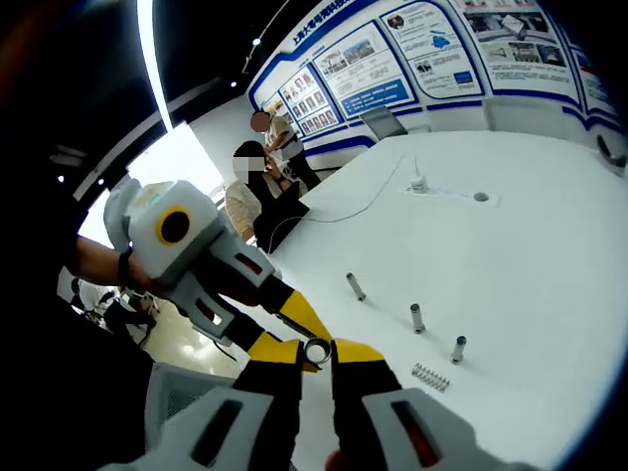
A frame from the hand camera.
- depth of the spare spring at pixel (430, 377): 7 inches
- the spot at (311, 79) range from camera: 96 inches
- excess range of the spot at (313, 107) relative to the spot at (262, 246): 89 inches
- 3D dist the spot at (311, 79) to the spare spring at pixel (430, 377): 131 inches
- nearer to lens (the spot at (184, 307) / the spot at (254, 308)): the spot at (184, 307)
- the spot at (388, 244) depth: 16 inches
